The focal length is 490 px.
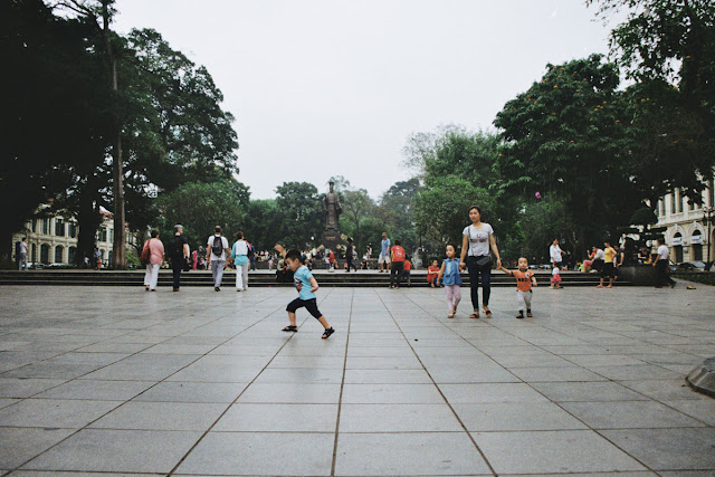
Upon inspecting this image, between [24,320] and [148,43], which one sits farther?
[148,43]

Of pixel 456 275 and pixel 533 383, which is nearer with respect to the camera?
pixel 533 383

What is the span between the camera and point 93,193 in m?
30.5

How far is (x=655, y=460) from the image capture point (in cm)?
255

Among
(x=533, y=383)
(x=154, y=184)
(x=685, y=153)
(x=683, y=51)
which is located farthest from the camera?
(x=154, y=184)

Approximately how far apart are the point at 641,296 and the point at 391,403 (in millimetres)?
12464

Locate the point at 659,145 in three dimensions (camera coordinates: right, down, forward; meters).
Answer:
(14.85, -4.56, 23.97)

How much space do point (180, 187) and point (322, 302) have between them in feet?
91.7

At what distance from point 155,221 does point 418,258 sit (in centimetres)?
2272

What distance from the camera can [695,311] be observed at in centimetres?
956

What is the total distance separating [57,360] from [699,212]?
172ft

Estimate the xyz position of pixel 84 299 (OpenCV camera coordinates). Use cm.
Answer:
(-671, 151, 1199)

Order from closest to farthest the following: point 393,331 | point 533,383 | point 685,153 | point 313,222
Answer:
point 533,383 → point 393,331 → point 685,153 → point 313,222

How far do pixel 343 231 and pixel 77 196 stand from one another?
39.5m

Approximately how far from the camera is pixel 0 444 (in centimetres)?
273

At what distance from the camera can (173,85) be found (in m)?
42.4

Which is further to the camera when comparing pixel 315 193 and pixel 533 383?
pixel 315 193

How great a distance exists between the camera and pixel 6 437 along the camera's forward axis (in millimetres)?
2834

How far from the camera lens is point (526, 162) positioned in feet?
94.7

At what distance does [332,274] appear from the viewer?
2036cm

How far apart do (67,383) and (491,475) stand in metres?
3.49

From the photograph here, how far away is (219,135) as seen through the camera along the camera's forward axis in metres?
45.9

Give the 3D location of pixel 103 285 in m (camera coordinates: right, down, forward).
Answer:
(-9.84, 1.82, 18.89)
